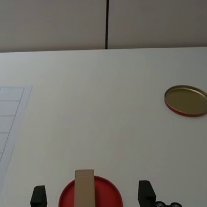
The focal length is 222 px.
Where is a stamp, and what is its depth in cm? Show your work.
Position in the image: (85, 199)
Opposite edges: (74, 199), (95, 199)
Size in pixels = 95 - 74 = 21 px
Real size: about 1.8 cm
Depth = focal length * real size / size in pixels = 222 * 1.8 / 21 = 19.0 cm
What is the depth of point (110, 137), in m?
0.292
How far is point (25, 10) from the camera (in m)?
0.379
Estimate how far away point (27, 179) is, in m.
0.256
